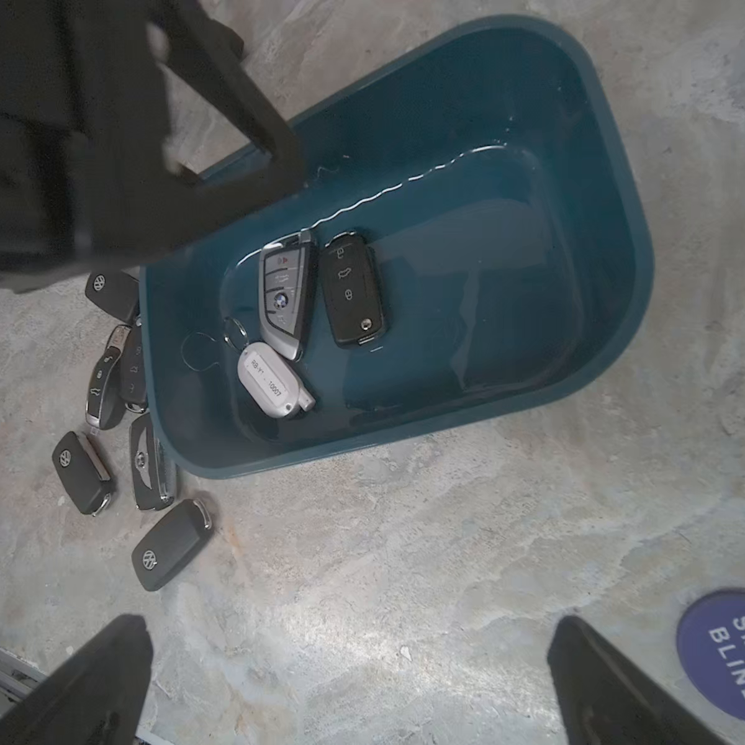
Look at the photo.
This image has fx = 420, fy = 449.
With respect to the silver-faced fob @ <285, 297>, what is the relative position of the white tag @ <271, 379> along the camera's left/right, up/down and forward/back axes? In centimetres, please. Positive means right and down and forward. (-0.8, +5.0, -0.3)
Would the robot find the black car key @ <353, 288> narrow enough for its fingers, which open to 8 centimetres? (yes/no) yes
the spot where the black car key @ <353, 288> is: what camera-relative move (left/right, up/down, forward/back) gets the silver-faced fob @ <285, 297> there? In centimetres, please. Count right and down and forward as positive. (+4.4, +0.0, -2.2)
